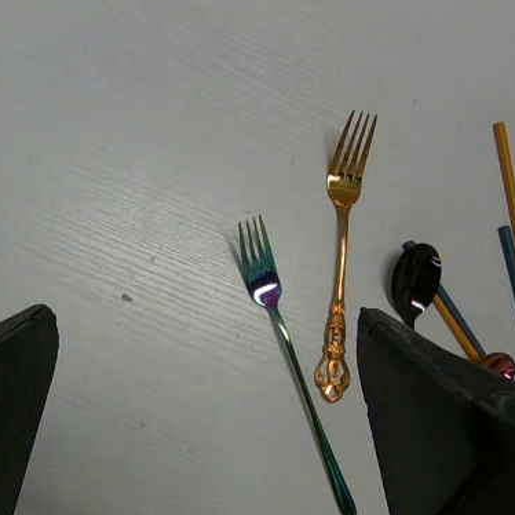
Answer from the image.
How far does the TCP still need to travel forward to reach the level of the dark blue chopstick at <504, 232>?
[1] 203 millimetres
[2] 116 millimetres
1
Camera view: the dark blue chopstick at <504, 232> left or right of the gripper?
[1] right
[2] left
1
